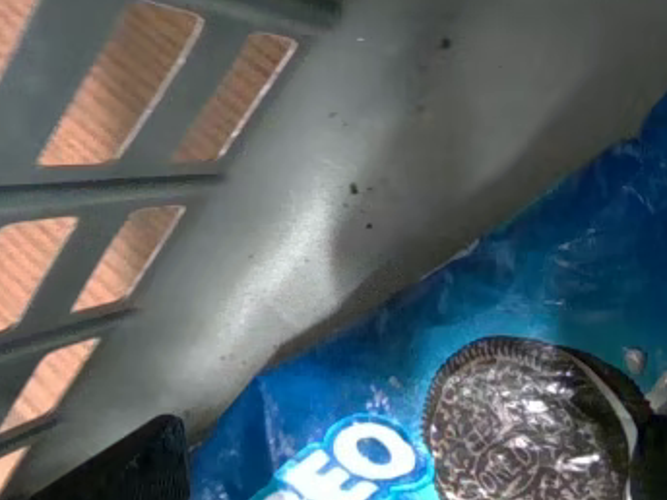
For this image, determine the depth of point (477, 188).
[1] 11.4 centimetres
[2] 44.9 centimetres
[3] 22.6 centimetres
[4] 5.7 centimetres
[1] 11.4 centimetres
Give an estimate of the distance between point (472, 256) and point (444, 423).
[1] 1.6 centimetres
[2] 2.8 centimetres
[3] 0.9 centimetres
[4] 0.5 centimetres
[2] 2.8 centimetres
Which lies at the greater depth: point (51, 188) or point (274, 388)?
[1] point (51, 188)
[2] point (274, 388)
[2] point (274, 388)
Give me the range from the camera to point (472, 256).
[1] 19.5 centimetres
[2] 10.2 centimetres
[2] 10.2 centimetres
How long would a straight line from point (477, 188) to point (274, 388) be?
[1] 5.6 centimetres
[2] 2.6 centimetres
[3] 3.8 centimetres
[1] 5.6 centimetres
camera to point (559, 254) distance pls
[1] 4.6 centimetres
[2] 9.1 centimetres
[2] 9.1 centimetres
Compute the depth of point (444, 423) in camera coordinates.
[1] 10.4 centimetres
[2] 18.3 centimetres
[1] 10.4 centimetres
